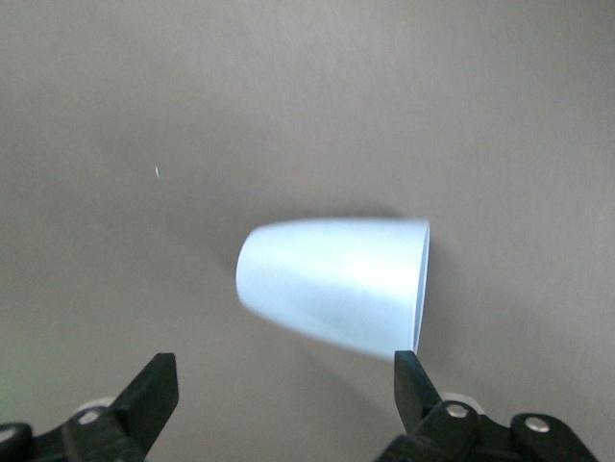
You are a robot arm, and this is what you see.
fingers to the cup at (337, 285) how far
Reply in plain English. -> Roughly 5.8 centimeters.
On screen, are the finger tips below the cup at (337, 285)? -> Yes.
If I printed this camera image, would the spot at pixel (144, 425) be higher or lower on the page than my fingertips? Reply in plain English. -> The spot at pixel (144, 425) is lower in the camera image.
